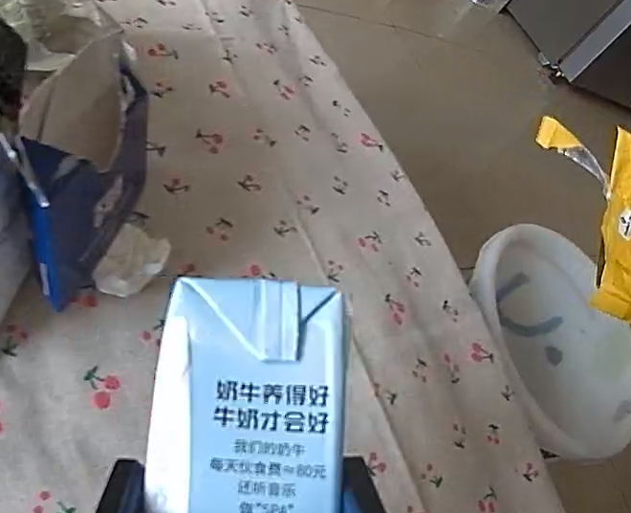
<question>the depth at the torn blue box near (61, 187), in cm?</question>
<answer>About 16.6 centimeters.</answer>
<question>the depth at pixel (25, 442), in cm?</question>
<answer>About 17.9 centimeters.</answer>
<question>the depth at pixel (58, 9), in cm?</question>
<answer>About 21.9 centimeters.</answer>
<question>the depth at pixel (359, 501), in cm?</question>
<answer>About 9.5 centimeters.</answer>
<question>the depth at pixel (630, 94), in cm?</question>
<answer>About 174.4 centimeters.</answer>
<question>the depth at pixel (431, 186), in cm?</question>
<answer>About 95.3 centimeters.</answer>
